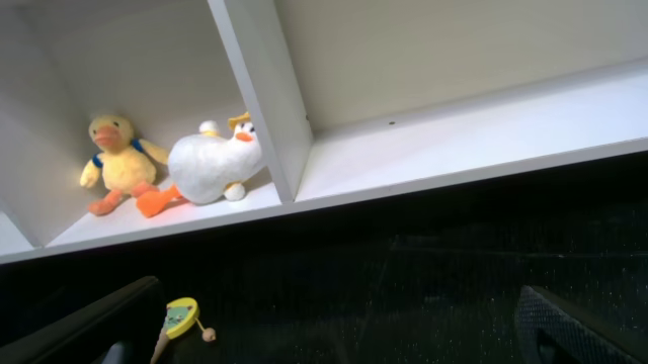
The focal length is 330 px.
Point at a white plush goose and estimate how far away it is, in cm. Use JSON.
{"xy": [211, 164], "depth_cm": 33.9}
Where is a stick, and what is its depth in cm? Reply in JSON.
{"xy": [180, 319], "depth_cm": 33.3}
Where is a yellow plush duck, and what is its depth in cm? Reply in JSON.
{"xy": [117, 163], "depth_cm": 43.2}
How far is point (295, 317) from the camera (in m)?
0.31
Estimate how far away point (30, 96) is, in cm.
39.9
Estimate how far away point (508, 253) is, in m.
0.31
